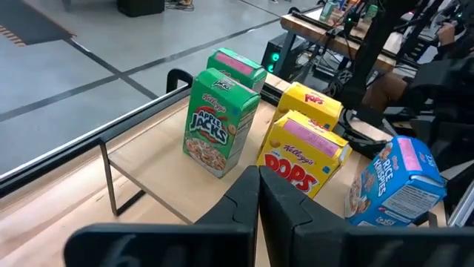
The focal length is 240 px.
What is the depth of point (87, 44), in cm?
255.9
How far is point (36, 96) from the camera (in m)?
1.817
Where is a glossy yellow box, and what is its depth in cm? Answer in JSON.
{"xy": [305, 152], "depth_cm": 23.6}
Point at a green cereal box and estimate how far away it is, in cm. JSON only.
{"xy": [223, 101], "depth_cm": 26.3}
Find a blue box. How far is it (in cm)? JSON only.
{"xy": [397, 189], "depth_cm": 24.7}
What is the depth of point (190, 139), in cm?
32.7
